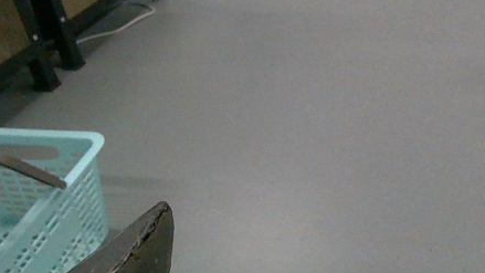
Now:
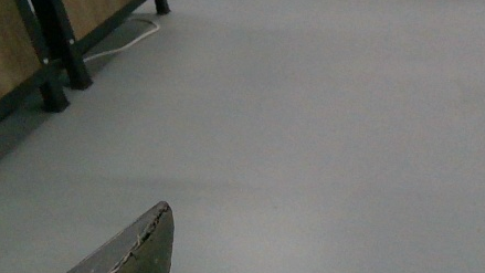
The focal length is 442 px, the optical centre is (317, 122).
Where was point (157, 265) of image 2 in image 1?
on the gripper
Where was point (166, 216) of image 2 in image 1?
on the gripper
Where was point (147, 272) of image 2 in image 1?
on the gripper
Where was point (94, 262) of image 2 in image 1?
on the gripper
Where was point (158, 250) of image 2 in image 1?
on the gripper
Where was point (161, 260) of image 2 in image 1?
on the gripper
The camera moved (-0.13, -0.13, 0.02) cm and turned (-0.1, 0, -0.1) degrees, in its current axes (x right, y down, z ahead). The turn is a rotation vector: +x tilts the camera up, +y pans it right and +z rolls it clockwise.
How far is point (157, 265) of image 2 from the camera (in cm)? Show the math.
In image 1: it moves with the camera, so can't triangulate
Depth ≈ 8.9 cm
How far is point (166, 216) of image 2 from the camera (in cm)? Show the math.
In image 1: it moves with the camera, so can't triangulate
Depth ≈ 9.4 cm
